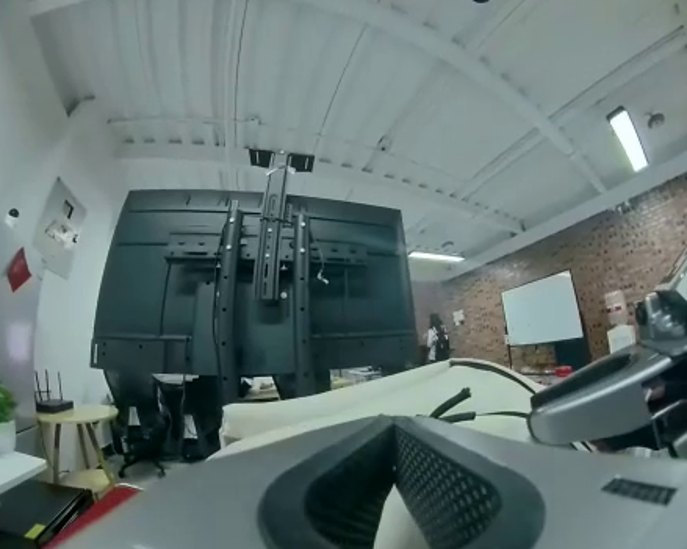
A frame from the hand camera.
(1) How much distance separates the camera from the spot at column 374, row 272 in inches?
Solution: ~37.1 inches.
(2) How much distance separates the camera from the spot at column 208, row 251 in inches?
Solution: ~29.0 inches.
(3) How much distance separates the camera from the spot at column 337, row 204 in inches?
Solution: ~40.9 inches.
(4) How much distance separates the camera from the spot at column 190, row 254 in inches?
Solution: ~28.6 inches.
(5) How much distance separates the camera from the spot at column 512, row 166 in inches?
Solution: ~91.3 inches.
